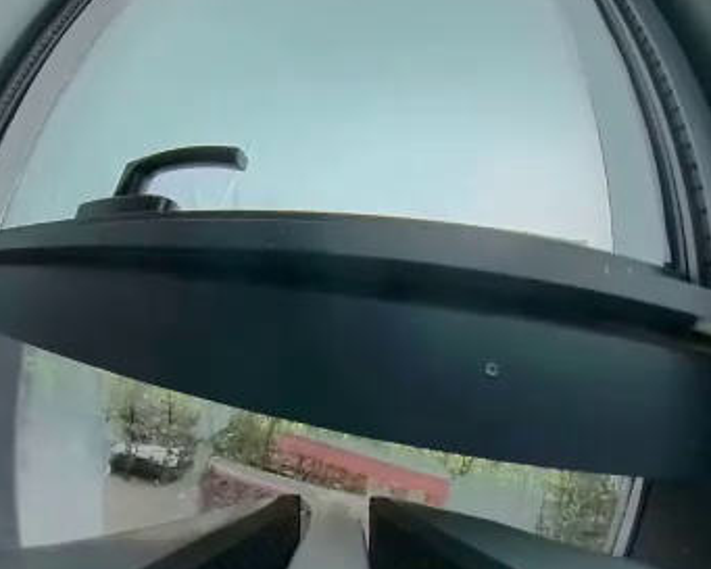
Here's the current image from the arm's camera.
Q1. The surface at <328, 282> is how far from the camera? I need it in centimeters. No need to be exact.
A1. Around 16cm.

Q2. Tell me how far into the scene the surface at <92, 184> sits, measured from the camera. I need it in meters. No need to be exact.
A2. That's 0.30m.

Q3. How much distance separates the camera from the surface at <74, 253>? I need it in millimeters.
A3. I'd say 189mm.

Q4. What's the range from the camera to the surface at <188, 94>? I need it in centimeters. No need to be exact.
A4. The camera is 31cm from the surface at <188, 94>.

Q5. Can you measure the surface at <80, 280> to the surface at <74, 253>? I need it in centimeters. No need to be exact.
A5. 2cm

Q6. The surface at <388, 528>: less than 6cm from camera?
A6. no

